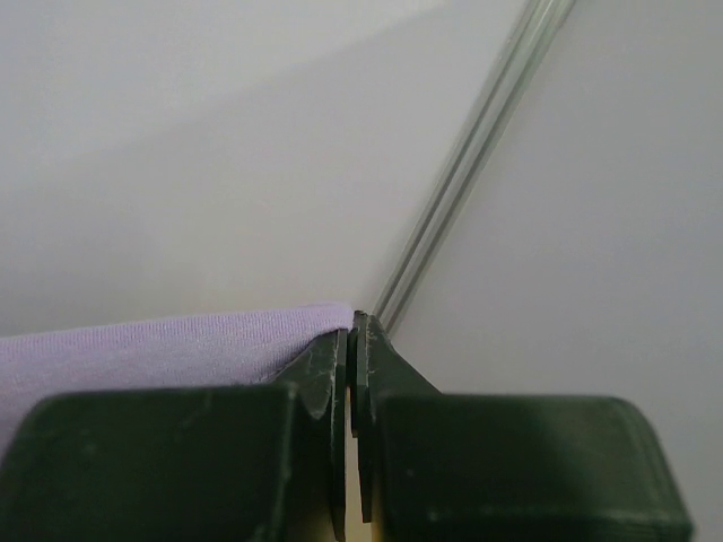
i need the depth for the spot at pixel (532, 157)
49 cm
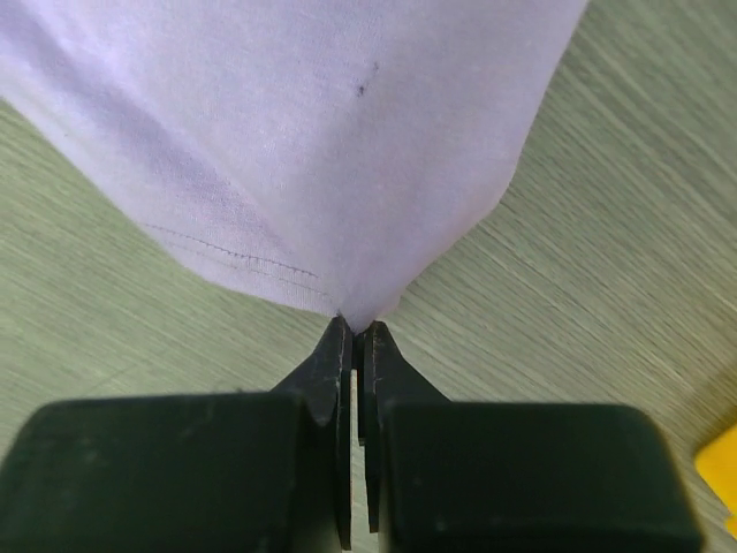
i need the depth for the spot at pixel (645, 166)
16 cm
